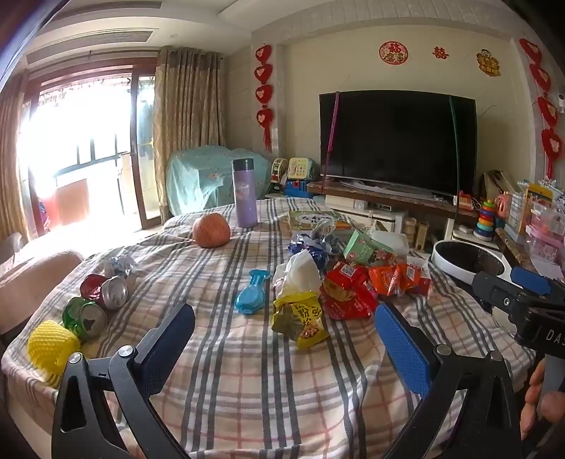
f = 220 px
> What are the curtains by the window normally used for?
Blocking light and giving privacy.
> how far away is the yellow wrapper at [300, 320] from the camera in this shot
(Unit: millimeters)
Roughly 239 millimetres
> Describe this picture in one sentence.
Robot grippers reach over a table with a striped cloth, on which lie crumpled wrappers, cans and a tall purple bottle, in a living room with a television and red heart decorations on the wall.
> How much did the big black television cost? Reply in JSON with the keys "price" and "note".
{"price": null, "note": "The price can't be told from the photo."}
